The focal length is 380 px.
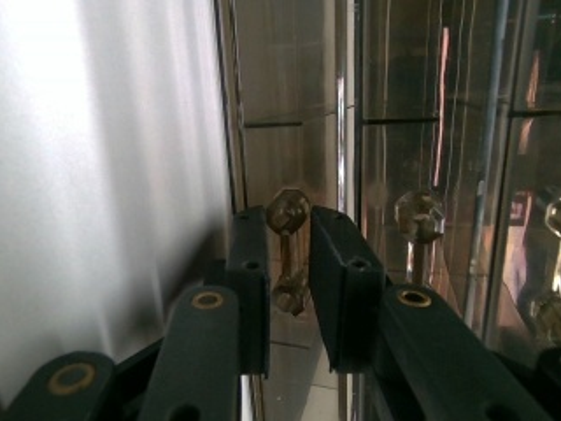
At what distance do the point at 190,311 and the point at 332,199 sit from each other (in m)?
0.05

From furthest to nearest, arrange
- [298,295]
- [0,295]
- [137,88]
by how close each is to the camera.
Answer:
[298,295] > [137,88] > [0,295]

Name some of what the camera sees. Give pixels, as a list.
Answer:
- small faceted clear drawer knob (284, 211)

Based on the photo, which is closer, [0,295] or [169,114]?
[0,295]

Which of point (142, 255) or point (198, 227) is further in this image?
point (198, 227)

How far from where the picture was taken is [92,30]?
0.192ft

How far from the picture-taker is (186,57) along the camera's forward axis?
3.38 inches

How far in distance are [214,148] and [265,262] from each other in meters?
0.04

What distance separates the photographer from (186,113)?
8.7cm

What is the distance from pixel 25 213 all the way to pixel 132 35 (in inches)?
1.50

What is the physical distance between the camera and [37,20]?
49 millimetres

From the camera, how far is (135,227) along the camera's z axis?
0.07 meters

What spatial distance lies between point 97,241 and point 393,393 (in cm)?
5.6

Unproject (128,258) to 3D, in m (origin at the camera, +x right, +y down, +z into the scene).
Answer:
(-0.029, 0.009, 0.071)

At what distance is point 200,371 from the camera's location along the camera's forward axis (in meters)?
0.05

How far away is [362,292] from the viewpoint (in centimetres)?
7.3

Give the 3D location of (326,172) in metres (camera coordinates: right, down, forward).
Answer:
(0.012, -0.010, 0.098)

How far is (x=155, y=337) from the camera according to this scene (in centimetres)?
8.0
